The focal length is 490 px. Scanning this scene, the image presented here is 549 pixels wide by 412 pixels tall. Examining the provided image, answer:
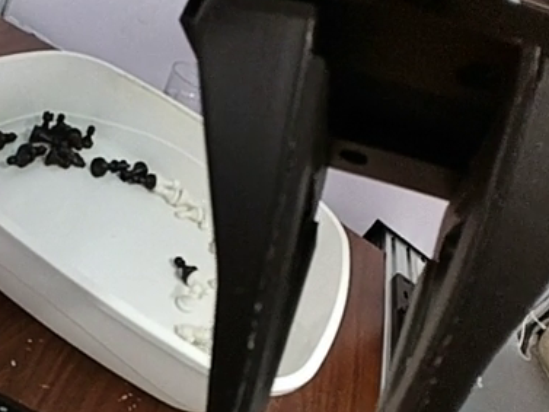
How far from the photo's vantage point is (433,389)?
7.0 cm

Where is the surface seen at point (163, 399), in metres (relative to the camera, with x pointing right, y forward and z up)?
(-0.069, 0.288, -0.122)

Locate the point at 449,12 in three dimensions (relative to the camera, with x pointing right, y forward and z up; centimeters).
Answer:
(2.7, 6.9, 3.0)

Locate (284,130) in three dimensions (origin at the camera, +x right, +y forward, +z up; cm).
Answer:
(0.2, 7.3, 1.1)

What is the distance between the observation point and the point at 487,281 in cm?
6.8

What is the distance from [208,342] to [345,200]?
428 mm

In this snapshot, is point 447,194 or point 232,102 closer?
point 232,102

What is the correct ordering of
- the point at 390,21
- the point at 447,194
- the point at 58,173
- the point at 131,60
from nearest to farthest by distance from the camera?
the point at 390,21
the point at 447,194
the point at 58,173
the point at 131,60

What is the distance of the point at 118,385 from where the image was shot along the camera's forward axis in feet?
0.96

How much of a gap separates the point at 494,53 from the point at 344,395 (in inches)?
15.22

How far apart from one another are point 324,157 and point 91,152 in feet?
1.37

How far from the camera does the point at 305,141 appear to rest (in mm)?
78

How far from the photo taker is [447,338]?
0.07 meters

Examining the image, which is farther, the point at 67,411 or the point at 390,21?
the point at 67,411

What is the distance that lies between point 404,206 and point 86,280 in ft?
1.86

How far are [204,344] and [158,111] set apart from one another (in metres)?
0.25

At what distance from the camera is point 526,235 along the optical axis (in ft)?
0.22

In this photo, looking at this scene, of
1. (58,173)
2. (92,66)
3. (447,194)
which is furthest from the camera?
(92,66)

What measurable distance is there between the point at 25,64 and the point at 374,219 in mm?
532

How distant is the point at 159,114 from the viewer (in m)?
0.49

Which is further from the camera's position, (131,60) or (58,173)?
(131,60)

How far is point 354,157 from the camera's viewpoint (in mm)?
122

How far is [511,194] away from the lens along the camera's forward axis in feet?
0.22
